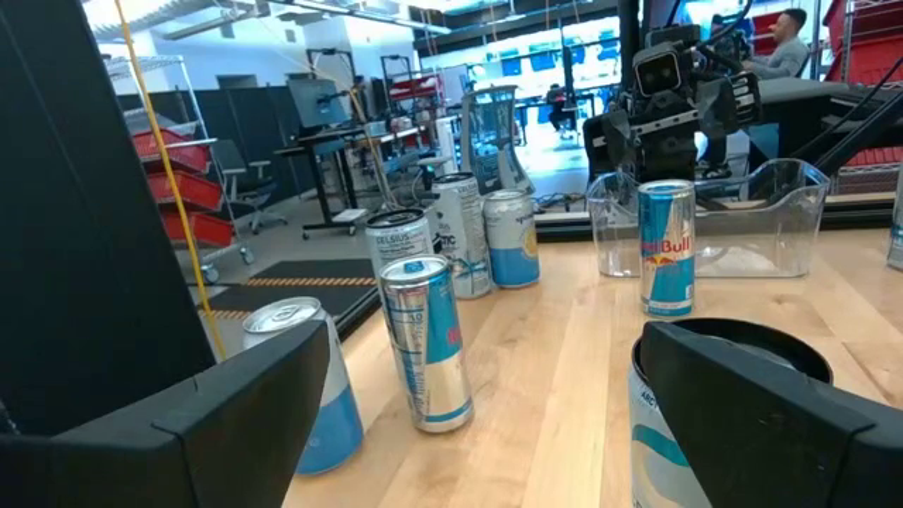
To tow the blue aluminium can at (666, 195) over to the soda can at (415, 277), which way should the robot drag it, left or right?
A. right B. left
B. left
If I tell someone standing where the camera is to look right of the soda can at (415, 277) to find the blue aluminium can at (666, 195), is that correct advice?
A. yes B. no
A. yes
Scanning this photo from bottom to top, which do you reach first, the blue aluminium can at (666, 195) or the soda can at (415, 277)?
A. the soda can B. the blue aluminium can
A. the soda can
